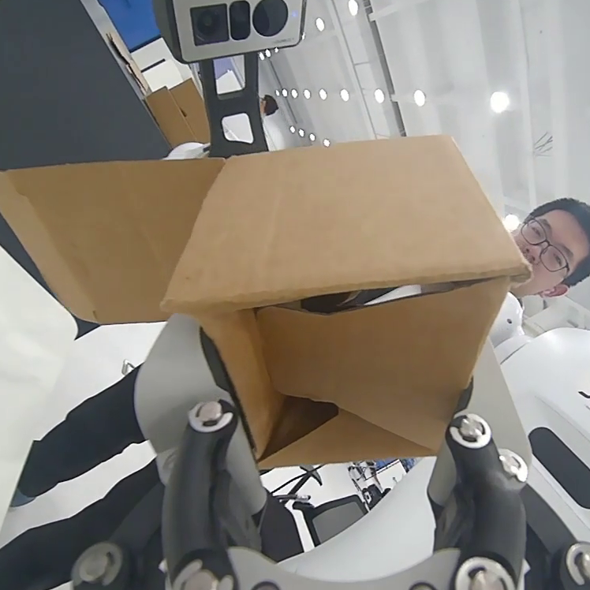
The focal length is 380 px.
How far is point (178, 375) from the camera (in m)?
0.090
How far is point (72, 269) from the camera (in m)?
0.152
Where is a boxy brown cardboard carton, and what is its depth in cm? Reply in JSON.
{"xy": [225, 244], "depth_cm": 9.0}
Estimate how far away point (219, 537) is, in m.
0.067
